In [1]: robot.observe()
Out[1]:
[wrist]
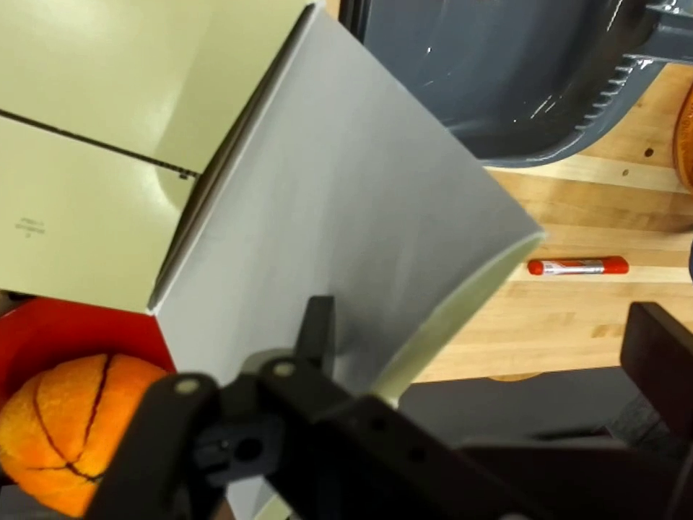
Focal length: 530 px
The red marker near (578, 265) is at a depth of 22 inches.
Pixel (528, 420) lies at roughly 115 inches from the camera.
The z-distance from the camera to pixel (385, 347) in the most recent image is 6 inches.
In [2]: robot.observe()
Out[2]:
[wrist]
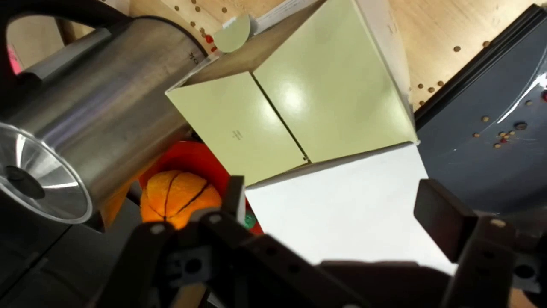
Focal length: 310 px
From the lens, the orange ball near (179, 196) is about 19 inches away.
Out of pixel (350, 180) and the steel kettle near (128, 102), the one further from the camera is the steel kettle near (128, 102).
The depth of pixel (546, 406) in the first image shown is 113 inches.
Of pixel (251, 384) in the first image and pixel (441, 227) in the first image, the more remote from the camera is pixel (441, 227) in the first image.
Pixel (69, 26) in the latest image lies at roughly 17 inches from the camera.
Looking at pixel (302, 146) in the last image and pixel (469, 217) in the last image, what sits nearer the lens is pixel (469, 217) in the last image.
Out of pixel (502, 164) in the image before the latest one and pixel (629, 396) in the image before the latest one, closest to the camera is pixel (502, 164) in the image before the latest one.
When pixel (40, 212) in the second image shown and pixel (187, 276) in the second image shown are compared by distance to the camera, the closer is pixel (187, 276) in the second image shown.
